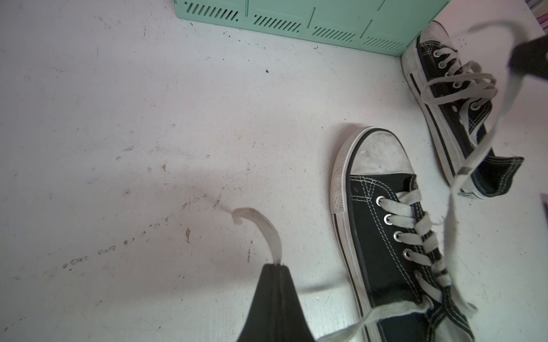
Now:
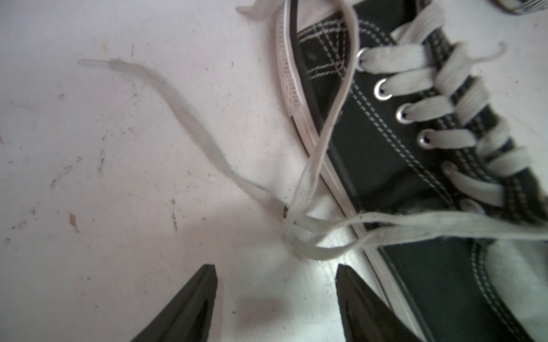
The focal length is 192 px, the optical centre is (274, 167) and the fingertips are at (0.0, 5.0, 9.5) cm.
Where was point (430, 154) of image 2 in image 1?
[408, 263]
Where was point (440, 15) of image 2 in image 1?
[420, 196]
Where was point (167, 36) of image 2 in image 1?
[274, 143]
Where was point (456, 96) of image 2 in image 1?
[424, 237]
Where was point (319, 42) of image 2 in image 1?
[361, 184]
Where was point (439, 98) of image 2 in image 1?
[416, 235]
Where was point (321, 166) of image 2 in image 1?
[347, 250]
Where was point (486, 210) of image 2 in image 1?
[434, 304]
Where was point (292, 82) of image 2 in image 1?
[341, 197]
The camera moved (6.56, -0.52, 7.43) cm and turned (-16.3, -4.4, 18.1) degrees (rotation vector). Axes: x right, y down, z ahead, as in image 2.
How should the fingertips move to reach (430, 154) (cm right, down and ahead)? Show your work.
In image 1: (408, 263)
Lens distortion: small
Corrected for the turn = (408, 263) rotated by (16.3, 4.4, -18.1) degrees = (436, 160)
Parallax in x = 436 - 430 = 6 px, too small to triangulate
Estimated depth ~ 9.4 cm
Right of the camera = (x - centre x) * depth / focal length = (430 - 274) * 9.4 / 192 = 7.6 cm
Down from the camera = (y - centre y) * depth / focal length = (154 - 167) * 9.4 / 192 = -0.6 cm
Offset = (right, down, depth) - fingertips = (7.6, -0.6, 9.4) - (0.0, 5.0, 9.5) = (7.6, -5.6, -0.1) cm
Between the fingers? no
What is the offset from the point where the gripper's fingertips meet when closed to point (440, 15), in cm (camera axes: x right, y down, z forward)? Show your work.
In image 1: (420, 196)
Lens distortion: small, but non-square pixels can throw off triangulation
Estimated depth ~ 8.2 cm
Right of the camera ~ 7.1 cm
Down from the camera ~ -6.1 cm
Offset = (right, down, depth) - fingertips = (7.1, -6.1, 8.2) - (0.0, 5.0, 9.5) = (7.1, -11.1, -1.3) cm
Between the fingers? no
